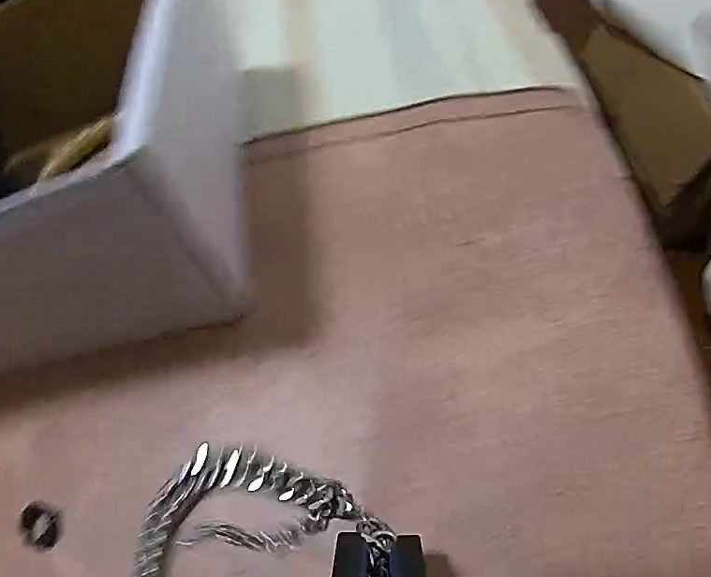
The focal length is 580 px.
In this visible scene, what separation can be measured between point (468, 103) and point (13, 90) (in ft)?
0.57

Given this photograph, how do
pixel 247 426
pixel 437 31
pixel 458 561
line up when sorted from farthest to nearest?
pixel 437 31 → pixel 247 426 → pixel 458 561

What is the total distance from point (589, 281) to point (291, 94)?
0.12 metres

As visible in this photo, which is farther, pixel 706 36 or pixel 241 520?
pixel 706 36

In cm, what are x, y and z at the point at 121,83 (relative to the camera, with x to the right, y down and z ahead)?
(-9.1, -8.5, 20.7)

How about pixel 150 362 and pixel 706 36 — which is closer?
pixel 150 362

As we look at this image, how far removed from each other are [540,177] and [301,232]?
0.239ft

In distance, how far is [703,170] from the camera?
1.606ft

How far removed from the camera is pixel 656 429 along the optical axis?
12.6cm

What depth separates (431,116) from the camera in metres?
0.18

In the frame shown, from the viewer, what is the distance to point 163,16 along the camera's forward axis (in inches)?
4.87

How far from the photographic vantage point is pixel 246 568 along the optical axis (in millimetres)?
125

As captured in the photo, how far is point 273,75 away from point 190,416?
0.13m

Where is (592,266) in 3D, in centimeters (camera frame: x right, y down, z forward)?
(6.5, -0.8, 15.0)

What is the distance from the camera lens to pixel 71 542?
0.440 ft

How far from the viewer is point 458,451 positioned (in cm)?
13.1

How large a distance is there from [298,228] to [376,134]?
4.2 cm

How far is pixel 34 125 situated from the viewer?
0.692 feet

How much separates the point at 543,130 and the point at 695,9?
51.8 cm

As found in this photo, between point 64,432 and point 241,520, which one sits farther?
point 64,432

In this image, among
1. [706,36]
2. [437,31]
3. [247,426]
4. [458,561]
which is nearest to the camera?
[458,561]

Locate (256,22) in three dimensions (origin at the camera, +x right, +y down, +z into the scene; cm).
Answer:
(-4.3, -11.8, 23.1)

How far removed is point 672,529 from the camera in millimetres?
113
